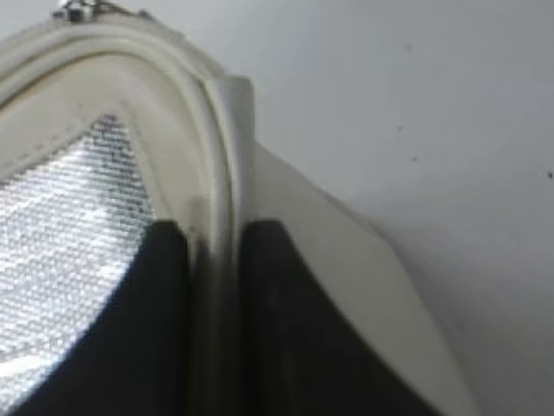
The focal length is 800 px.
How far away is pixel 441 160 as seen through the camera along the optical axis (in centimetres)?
28.2

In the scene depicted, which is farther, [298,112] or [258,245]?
[298,112]

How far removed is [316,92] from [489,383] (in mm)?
117

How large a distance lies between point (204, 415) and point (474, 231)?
0.192 m

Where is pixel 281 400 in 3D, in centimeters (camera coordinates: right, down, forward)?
(0.0, 1.8, 7.8)

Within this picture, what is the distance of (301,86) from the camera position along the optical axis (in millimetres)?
308

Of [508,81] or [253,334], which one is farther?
[508,81]

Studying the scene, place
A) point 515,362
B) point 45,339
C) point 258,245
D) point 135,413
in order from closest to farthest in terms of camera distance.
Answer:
point 135,413, point 258,245, point 45,339, point 515,362

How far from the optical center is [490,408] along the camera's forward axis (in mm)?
267

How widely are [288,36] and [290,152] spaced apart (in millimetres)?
48

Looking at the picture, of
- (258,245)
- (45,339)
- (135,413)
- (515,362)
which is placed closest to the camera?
(135,413)

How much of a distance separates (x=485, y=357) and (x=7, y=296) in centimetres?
16.8

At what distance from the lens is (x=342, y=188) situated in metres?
0.293

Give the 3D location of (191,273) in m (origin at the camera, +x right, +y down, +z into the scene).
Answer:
(-0.012, 0.009, 0.110)

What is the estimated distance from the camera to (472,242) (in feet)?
0.905

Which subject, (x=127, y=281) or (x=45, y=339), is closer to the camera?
(x=127, y=281)

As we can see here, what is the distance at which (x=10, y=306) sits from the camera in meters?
0.153

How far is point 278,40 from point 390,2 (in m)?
0.046

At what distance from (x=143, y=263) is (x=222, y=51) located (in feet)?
0.756

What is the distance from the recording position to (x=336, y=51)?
305 mm

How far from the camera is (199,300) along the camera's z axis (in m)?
0.109

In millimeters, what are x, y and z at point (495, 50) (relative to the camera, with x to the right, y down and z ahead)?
(76, -55, 281)

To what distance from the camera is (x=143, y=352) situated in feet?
0.279
